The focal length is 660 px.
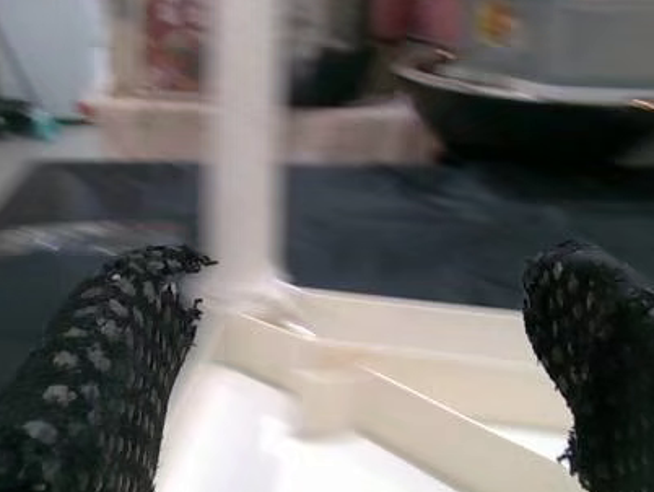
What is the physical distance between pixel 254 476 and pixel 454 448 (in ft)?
0.296

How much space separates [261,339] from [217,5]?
174 mm

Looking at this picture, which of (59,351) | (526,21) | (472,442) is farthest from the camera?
(526,21)

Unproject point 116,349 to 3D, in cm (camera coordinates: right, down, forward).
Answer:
(-2.3, 1.1, 7.2)

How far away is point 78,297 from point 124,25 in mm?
1117

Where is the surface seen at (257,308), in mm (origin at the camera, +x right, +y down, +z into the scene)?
(-39, 35, 371)

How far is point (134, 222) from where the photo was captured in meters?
0.602

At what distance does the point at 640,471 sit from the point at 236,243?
30.4 centimetres

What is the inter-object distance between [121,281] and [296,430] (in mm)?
252

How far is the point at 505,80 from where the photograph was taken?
0.853 meters

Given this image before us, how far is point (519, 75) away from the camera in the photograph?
845 millimetres

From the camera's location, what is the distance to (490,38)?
893 mm

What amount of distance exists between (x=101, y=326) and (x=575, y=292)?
0.060 metres

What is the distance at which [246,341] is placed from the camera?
1.167 ft

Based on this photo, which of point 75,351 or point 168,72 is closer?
point 75,351

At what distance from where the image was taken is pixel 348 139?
114.5 centimetres

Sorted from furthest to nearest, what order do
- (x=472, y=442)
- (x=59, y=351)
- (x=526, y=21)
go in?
(x=526, y=21)
(x=472, y=442)
(x=59, y=351)

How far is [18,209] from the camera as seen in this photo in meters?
0.618

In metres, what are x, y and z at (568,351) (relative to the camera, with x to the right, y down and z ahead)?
(0.032, 0.014, 0.089)

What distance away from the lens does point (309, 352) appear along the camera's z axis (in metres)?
0.341

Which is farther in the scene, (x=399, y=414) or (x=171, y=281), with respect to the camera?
(x=399, y=414)

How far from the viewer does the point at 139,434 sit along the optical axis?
73mm

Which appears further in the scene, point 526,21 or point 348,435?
point 526,21
